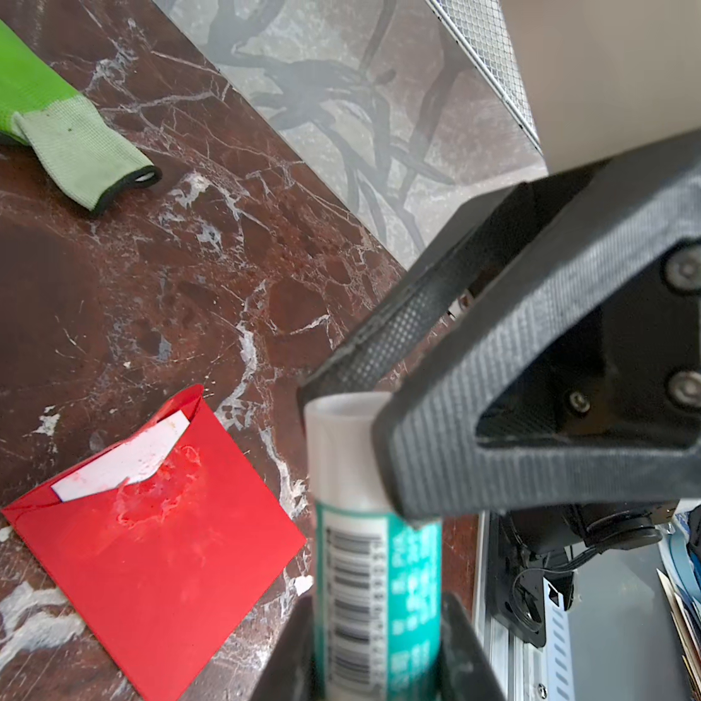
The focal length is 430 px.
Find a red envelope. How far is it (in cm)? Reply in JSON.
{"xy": [162, 557], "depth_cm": 21.4}
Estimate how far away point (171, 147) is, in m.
0.366
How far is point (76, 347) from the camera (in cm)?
23.6
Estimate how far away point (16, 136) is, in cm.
25.6
